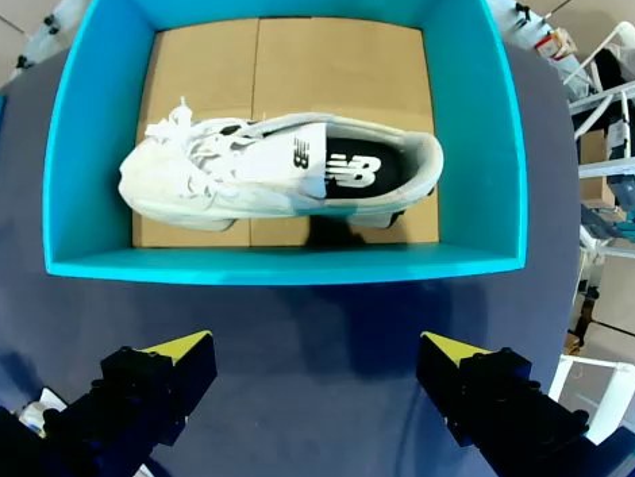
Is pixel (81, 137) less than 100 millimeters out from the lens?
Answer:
No.
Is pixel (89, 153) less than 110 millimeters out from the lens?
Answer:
No.
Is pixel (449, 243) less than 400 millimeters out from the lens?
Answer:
Yes.
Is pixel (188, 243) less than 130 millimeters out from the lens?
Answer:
No.
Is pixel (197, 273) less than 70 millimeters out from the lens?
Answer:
No.
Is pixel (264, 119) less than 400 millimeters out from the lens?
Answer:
Yes.
